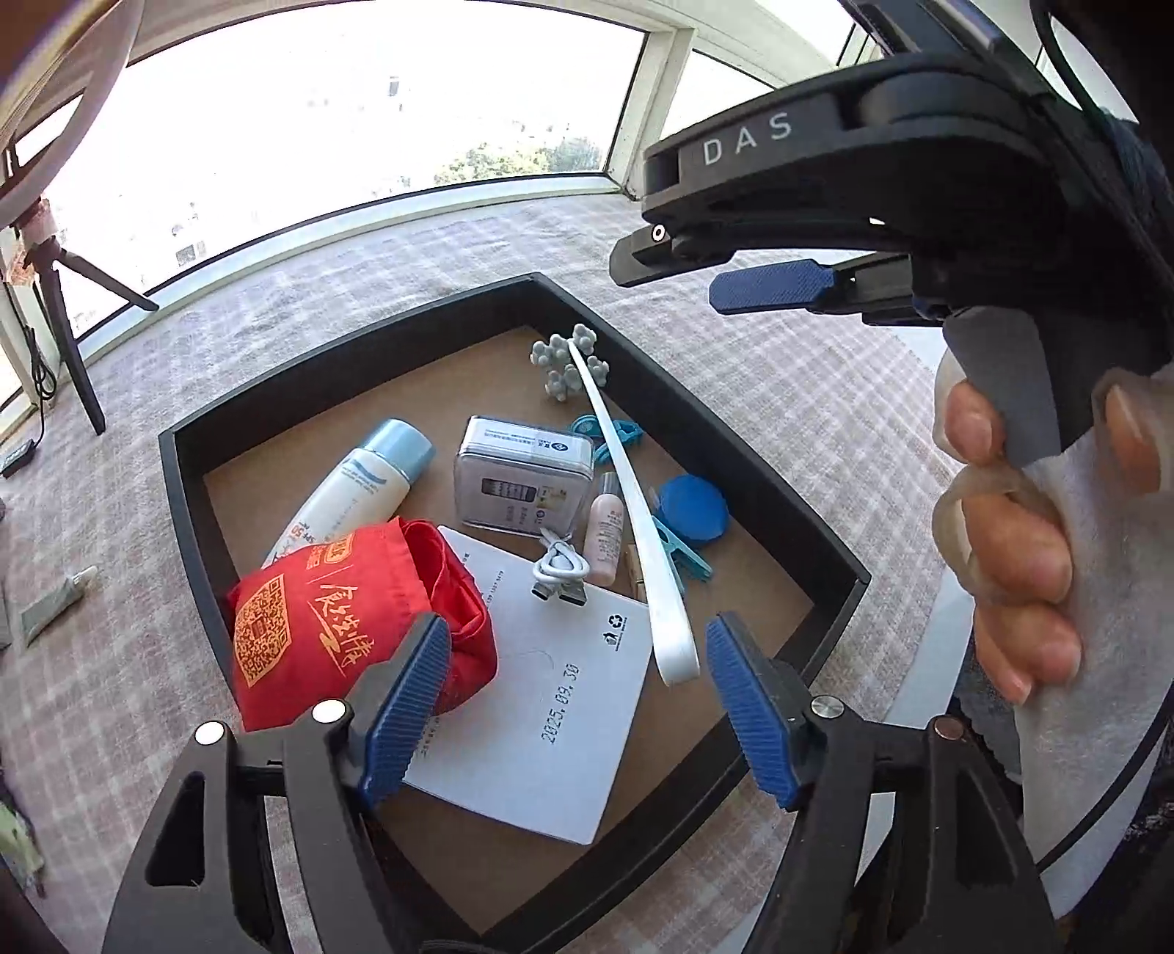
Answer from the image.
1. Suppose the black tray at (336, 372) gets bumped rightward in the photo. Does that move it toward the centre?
yes
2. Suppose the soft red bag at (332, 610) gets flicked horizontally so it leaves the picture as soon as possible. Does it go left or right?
left
